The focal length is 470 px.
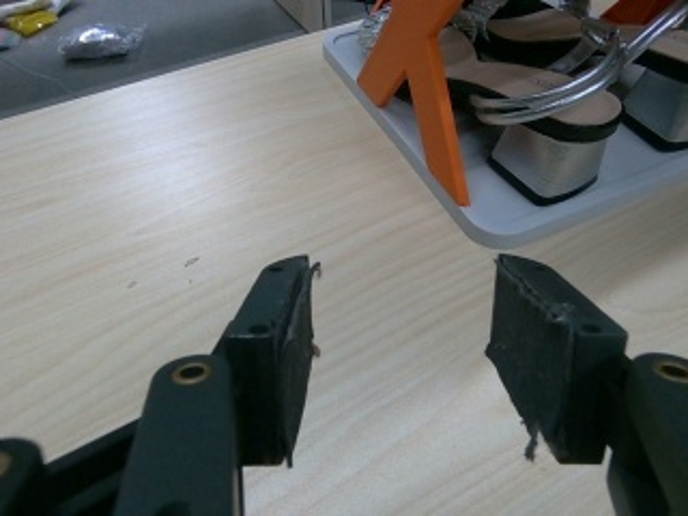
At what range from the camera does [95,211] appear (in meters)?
0.292

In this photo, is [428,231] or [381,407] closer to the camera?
[381,407]

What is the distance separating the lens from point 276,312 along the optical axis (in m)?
0.080

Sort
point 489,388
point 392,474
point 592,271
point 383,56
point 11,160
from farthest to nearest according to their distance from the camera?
point 11,160
point 383,56
point 592,271
point 489,388
point 392,474

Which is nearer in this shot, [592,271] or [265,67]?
[592,271]

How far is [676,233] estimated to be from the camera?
0.857ft

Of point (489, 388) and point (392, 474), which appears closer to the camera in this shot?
point (392, 474)

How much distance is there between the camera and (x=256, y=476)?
0.632ft

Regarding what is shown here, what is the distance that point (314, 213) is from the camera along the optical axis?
28.3 cm

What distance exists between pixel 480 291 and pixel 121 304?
188 mm

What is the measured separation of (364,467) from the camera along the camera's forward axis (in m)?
0.192

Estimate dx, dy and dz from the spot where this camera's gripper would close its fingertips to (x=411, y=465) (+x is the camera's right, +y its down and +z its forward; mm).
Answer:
(14, 79, 79)

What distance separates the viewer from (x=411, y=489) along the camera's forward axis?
18.6 centimetres

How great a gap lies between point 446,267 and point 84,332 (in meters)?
0.189

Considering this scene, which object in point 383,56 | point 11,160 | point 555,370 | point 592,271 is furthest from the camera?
point 11,160

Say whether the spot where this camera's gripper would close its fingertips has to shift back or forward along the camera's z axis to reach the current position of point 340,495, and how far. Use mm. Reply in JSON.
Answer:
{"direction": "forward", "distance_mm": 73}

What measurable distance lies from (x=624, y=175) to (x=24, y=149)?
40.1 centimetres

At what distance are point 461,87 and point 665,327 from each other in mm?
174

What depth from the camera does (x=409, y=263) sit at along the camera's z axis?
0.842 ft

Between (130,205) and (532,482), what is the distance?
0.266 meters

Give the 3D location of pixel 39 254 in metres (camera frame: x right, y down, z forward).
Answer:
(-0.174, -0.002, 0.273)

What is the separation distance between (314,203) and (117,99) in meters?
0.199

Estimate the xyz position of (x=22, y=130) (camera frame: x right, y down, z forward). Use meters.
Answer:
(-0.235, -0.094, 0.350)

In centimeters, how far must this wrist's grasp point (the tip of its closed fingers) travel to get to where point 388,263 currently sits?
14.5

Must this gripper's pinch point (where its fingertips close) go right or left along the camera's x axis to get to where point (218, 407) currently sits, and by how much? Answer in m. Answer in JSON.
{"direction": "left", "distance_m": 0.031}

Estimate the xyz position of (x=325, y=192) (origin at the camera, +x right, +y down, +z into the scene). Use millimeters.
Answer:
(-11, -41, 294)

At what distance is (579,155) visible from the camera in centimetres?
24.4
